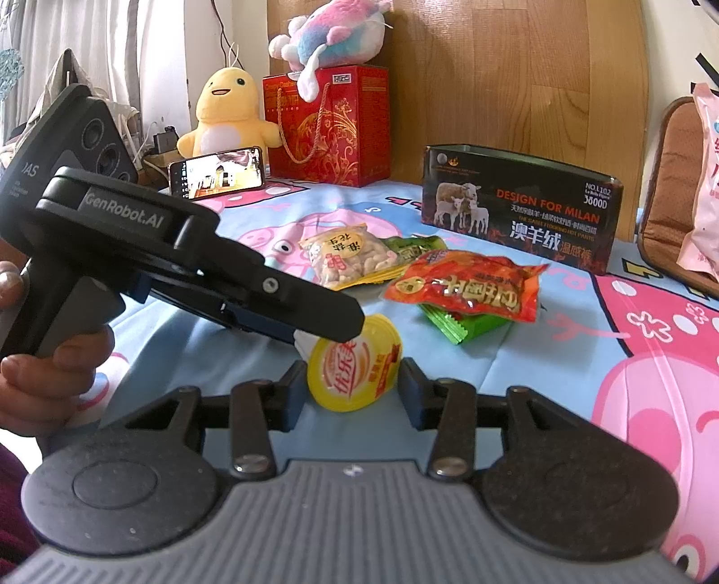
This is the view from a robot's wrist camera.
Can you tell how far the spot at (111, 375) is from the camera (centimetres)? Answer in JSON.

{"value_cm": 16.4}

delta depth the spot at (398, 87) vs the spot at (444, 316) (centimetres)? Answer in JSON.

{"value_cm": 30.7}

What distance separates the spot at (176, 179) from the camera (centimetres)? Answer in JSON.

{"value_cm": 47.3}

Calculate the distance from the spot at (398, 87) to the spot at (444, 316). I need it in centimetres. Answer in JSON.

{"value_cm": 46.9}

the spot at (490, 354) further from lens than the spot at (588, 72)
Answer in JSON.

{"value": false}

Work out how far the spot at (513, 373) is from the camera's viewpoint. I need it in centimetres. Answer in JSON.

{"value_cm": 15.6}

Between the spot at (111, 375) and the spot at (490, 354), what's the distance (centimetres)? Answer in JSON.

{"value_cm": 22.4}

